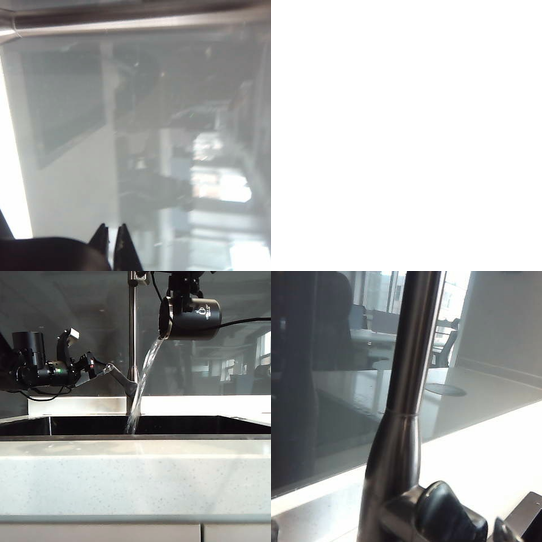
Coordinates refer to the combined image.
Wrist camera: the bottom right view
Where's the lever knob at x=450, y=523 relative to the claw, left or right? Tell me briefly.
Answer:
To bring the tool in line with the lever knob at x=450, y=523, nudge it right.
